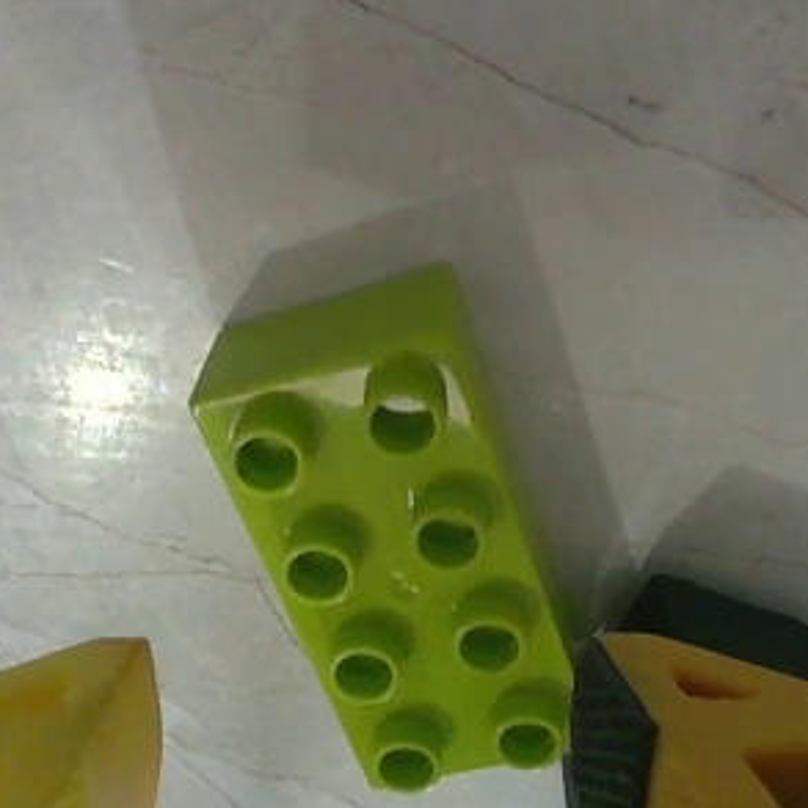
Q1. With an aperture of 7 centimetres, is the gripper wide enough for the lime-green brick at (379, 547)? Yes or no?
A1. yes

Q2. With respect to the lime-green brick at (379, 547), is the stray black brick at (740, 621) on the right or the left as seen in the photo?
A2. right

